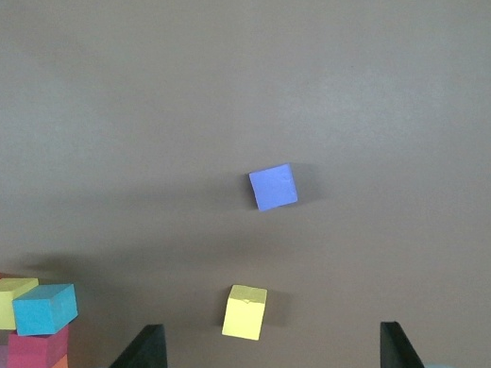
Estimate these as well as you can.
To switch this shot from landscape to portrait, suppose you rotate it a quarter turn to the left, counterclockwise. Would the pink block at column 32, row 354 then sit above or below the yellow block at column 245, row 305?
below
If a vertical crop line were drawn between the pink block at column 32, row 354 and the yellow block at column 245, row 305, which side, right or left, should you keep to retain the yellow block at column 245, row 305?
right
